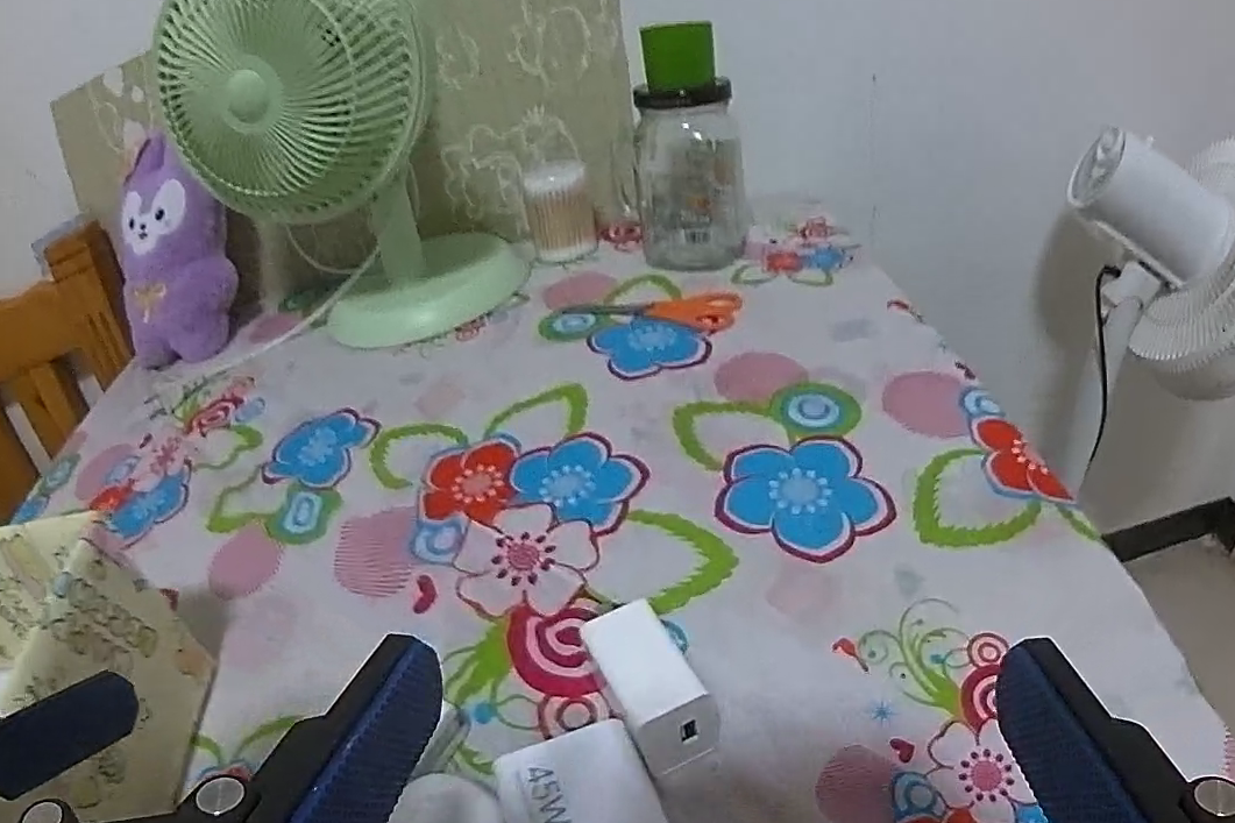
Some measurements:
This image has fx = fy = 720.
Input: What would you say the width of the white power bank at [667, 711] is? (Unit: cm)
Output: Approximately 2.7 cm.
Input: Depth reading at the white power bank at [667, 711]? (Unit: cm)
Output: 20.4 cm, roughly.
